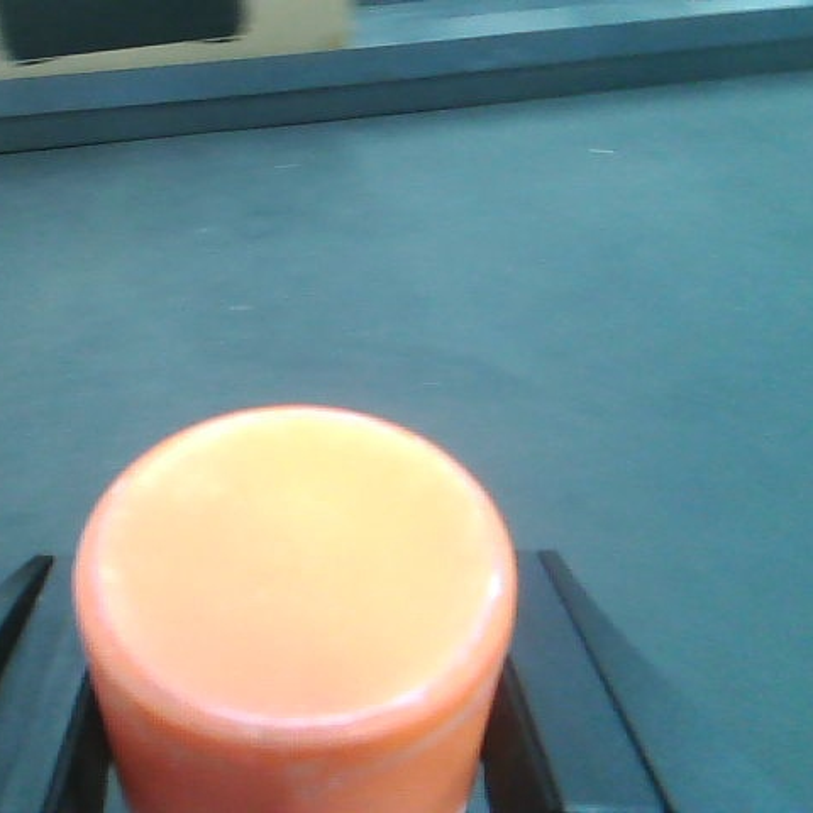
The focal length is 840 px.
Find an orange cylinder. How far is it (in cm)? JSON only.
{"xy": [295, 575], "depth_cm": 9.0}
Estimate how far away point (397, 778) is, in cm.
8.0
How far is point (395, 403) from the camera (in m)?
0.606
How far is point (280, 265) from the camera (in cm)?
73.0
